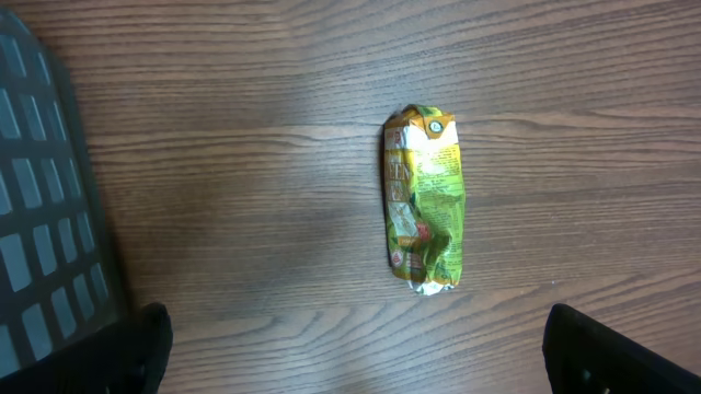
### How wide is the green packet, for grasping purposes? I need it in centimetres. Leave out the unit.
6.4

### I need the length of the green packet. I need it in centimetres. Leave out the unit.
14.4

